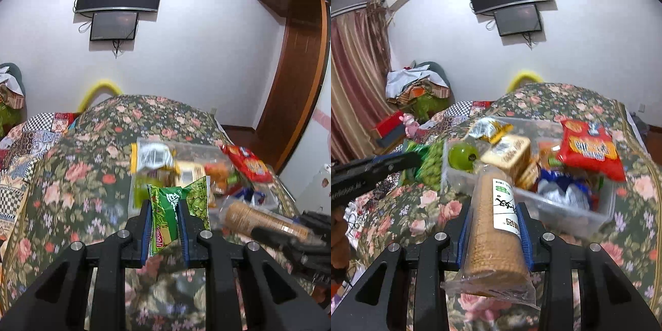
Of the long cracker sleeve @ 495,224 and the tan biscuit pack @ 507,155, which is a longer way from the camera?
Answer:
tan biscuit pack
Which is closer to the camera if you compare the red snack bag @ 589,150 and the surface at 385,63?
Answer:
red snack bag @ 589,150
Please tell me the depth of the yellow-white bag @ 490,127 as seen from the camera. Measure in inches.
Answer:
9.8
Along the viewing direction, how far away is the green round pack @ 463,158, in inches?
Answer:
9.6
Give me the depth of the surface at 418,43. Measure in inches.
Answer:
51.7
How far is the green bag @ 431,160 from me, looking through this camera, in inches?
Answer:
6.1
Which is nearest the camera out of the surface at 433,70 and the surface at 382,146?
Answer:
surface at 382,146
